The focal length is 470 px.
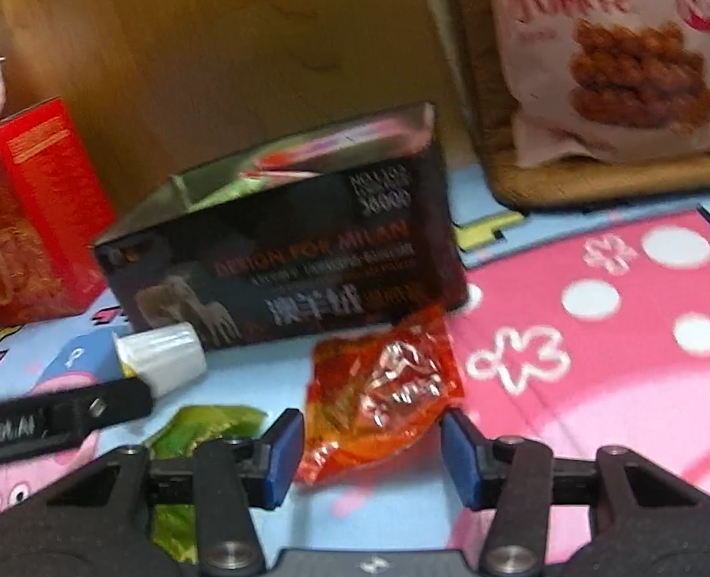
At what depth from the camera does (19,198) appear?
0.338 metres

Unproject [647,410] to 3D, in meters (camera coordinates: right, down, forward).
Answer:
(0.108, 0.044, 0.147)

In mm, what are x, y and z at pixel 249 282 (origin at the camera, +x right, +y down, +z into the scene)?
(-54, -4, 241)

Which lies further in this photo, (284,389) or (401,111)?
(401,111)

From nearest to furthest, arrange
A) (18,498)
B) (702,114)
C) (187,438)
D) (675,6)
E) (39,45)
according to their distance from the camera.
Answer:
(187,438), (18,498), (675,6), (702,114), (39,45)

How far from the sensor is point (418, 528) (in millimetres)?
144

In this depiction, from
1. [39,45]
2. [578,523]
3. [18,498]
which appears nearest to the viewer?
[578,523]

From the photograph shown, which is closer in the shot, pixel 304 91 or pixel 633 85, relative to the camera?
pixel 633 85

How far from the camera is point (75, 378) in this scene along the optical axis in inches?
11.70

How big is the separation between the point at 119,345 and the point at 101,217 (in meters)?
0.268

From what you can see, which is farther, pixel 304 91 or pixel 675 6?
pixel 304 91

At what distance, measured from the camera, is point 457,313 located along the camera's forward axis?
0.230 m

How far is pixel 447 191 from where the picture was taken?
0.694ft

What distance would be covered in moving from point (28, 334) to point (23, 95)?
0.888 ft

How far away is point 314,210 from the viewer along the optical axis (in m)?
0.214

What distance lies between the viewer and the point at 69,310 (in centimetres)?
40.2

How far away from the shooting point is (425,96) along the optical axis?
1.336 feet

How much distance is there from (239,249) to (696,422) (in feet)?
0.711

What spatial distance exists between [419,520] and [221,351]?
0.162 m

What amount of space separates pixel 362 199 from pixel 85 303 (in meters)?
0.329

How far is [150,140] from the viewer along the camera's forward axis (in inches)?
17.26

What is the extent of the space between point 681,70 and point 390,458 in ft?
1.045

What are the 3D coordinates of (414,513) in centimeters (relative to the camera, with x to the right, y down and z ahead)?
(2.0, 7.7, 14.9)
